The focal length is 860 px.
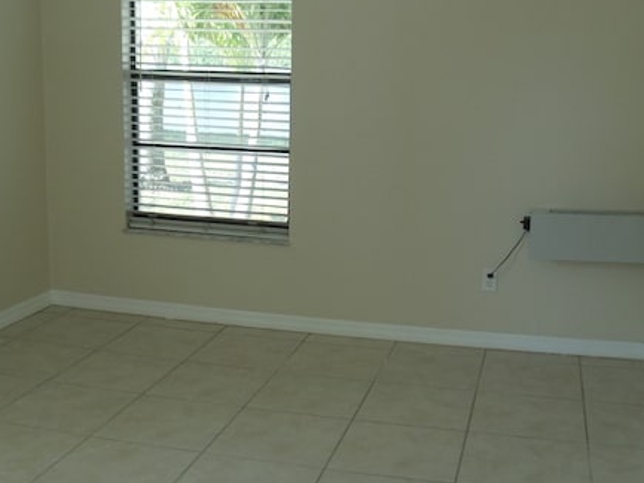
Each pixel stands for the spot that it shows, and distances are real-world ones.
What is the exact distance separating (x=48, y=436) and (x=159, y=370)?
777 mm

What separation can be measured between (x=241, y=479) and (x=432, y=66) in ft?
7.18

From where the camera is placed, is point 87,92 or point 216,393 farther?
point 87,92

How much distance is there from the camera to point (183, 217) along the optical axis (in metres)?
4.61

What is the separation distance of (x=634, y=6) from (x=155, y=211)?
2.58m

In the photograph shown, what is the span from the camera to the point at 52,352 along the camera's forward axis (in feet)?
13.4

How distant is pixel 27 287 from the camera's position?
4620 mm

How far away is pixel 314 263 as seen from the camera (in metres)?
4.46

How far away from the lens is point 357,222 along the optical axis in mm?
4358

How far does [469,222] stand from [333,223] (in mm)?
677

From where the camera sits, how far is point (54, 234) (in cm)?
477

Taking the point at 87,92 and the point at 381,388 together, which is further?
the point at 87,92

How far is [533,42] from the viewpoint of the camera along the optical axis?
13.1 feet

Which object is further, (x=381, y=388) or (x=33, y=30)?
(x=33, y=30)

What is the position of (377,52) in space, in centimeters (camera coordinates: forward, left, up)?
(416, -27, 91)

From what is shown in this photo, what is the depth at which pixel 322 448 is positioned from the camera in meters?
3.18

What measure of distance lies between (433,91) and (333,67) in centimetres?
50

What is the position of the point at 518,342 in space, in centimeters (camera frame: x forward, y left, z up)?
(430, -97, -50)

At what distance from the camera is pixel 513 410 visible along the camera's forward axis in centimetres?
356

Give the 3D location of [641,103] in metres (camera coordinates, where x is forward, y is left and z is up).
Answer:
(3.96, -1.45, 0.63)

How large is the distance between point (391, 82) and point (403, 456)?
6.15ft
